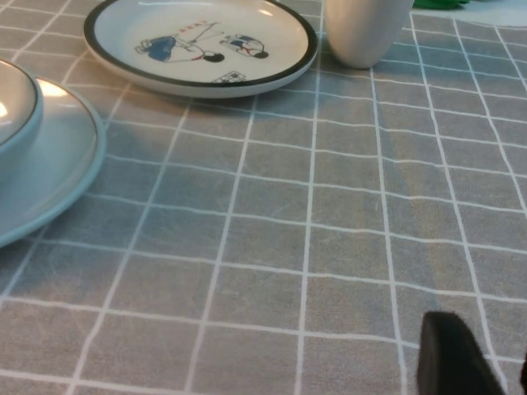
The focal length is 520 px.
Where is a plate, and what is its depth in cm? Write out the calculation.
Pixel: (195, 47)
Opposite edges: (89, 48), (317, 48)
Apparent size = 317 - 89 = 228 px
Real size ≈ 18.0 cm
Depth = focal length * real size / apparent size = 520 * 18.0 / 228 = 41.1 cm
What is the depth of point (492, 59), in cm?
51.5
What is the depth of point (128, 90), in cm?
39.7
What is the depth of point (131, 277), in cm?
27.1
